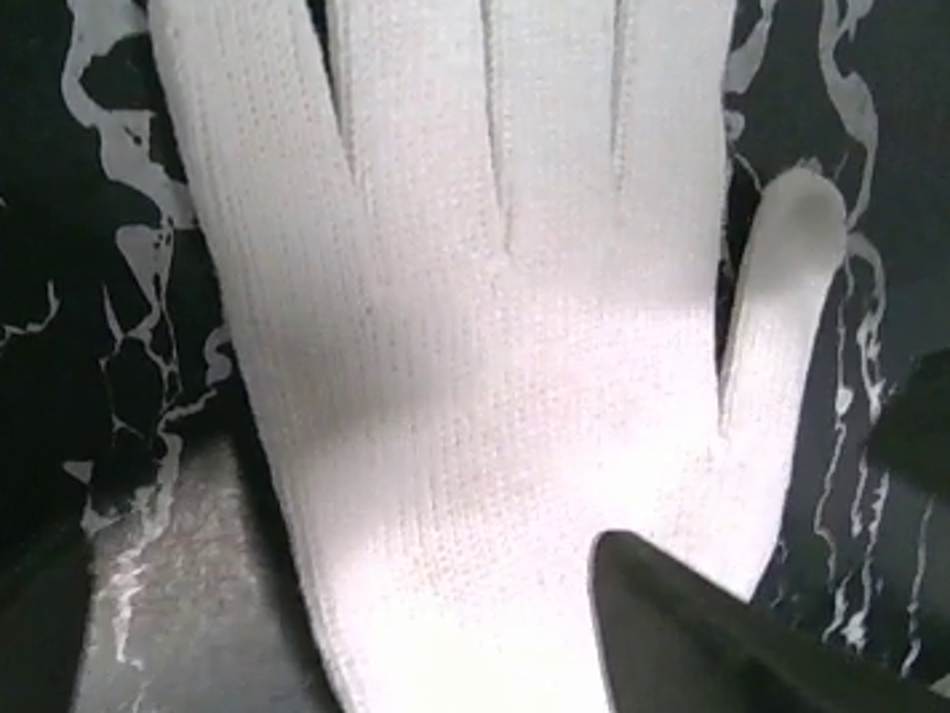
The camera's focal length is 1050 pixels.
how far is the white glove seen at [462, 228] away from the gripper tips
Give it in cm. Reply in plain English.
6.2 cm.
